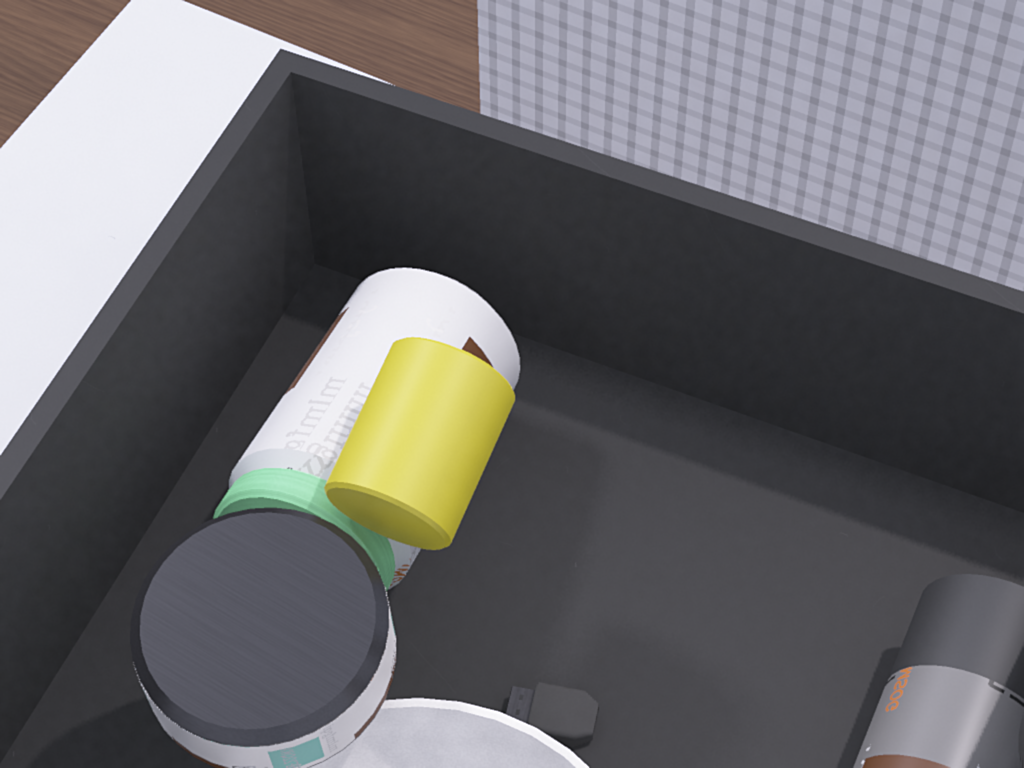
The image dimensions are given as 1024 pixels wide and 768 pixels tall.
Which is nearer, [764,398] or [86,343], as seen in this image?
[86,343]

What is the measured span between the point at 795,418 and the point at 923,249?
0.575 meters

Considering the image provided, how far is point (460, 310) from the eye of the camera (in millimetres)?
861

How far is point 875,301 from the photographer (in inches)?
32.64

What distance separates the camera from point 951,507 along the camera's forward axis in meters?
0.892

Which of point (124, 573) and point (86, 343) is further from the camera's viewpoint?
point (124, 573)

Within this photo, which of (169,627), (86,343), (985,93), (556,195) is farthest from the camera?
(985,93)

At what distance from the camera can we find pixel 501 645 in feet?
2.815

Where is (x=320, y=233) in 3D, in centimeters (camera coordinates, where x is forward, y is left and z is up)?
(94.6, 7.9, 6.2)

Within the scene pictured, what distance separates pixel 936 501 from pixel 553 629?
160 millimetres

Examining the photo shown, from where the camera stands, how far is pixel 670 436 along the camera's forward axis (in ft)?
2.994

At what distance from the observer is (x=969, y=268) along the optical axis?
1444 millimetres

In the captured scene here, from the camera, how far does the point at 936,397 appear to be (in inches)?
33.76

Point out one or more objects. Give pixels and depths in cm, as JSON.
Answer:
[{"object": "cylinder", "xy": [420, 443], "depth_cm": 76.1}]

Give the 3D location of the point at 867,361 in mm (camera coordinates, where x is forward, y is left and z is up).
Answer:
(858, -133, 8)

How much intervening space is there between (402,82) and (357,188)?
1.148 m

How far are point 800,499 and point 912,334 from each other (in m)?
0.093

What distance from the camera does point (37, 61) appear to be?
2060 millimetres
